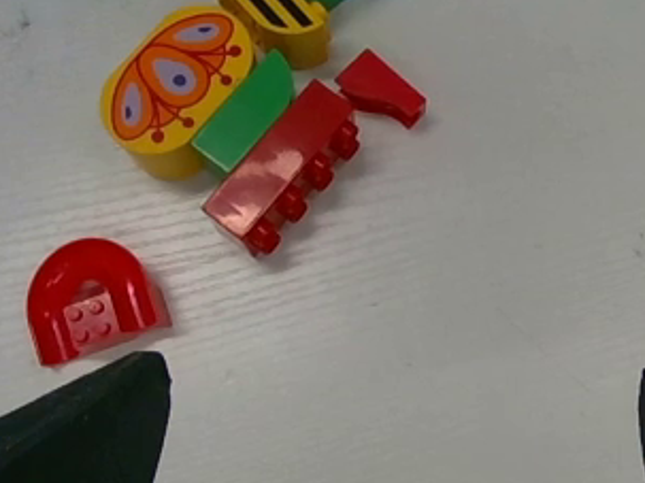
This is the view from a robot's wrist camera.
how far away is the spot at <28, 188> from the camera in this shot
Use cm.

33.8 centimeters

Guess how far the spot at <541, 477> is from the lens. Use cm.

30.0 centimeters

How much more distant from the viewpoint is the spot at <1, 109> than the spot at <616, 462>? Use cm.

4.8 centimeters

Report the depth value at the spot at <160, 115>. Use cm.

30.9 centimeters

